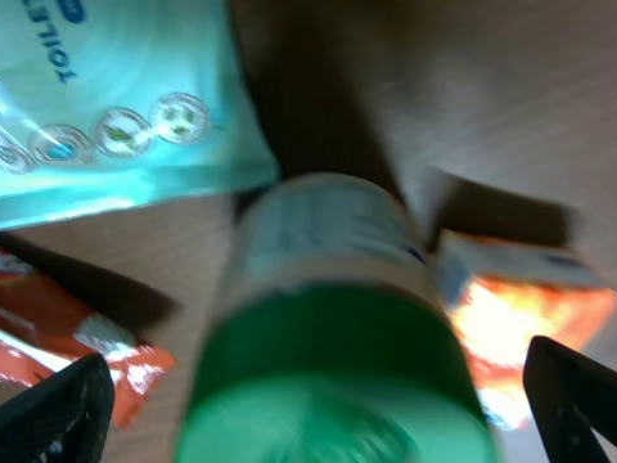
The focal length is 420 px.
**What's the z-distance of the point at [41, 374] from the camera? (in cm) A rough figure will do.**
15

**What's the z-distance of the point at [571, 63] from the camera? (in cm) A rough figure will do.**
12

**What's the z-distance of the teal tissue packet at [107, 109] from the camera? (in cm) A rough figure will do.**
10

**What's the z-distance of the small orange-and-white packet at [532, 309] from the camera? (in cm) A rough figure will do.**
13

**What's the z-distance of the point at [142, 104] from the camera? (in cm) A rough figure will do.**
10

**What's the z-distance of the point at [509, 142] from the camera? (in cm) A rough figure will do.**
13

**Let me check the distance from the teal tissue packet at [107, 109] to the small orange-and-white packet at [532, 309]. (in cm) A rough figure will do.**
14

**Does the camera see the point at [370, 259] at a greater distance than the point at [125, 414]? Return a boolean.**
false

